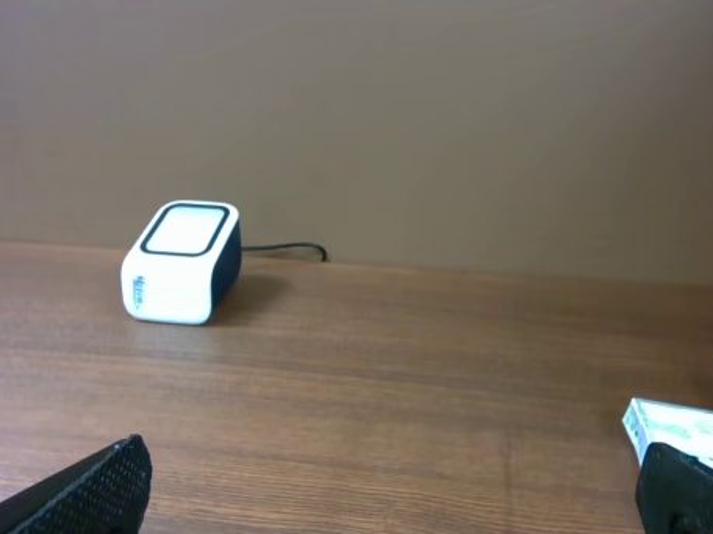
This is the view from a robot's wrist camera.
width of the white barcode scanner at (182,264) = 0.11 metres
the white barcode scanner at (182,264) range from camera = 0.48 metres
